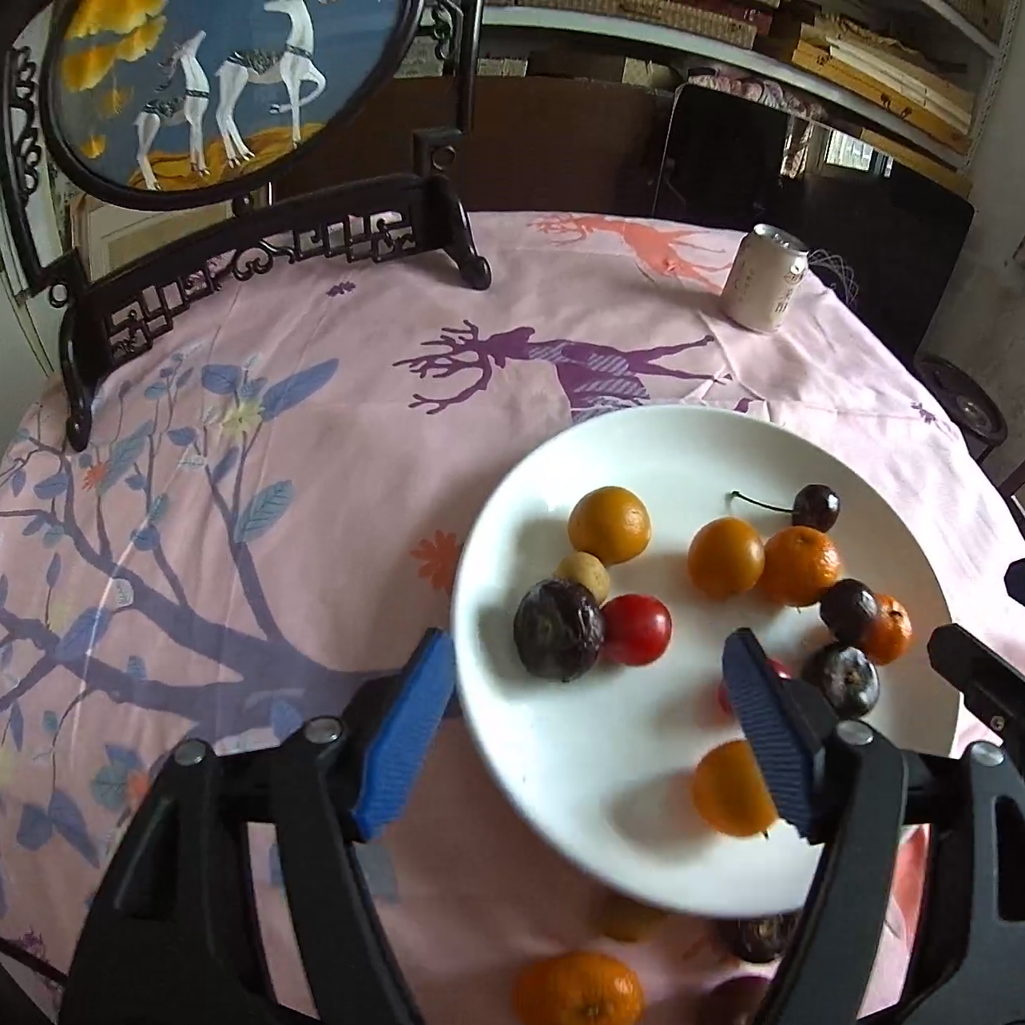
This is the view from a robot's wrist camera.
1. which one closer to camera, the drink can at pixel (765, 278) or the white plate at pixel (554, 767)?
The white plate is closer to the camera.
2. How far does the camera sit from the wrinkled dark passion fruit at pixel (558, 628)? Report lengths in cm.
It's 17.8 cm away.
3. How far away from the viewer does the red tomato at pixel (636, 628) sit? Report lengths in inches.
It's 7.4 in away.
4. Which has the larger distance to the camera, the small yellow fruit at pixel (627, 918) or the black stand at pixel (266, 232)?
I'd go with the black stand.
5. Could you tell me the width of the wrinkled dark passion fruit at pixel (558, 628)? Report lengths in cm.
Roughly 3.5 cm.
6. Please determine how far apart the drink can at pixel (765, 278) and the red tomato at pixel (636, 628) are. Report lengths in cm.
It comes to 33.5 cm.
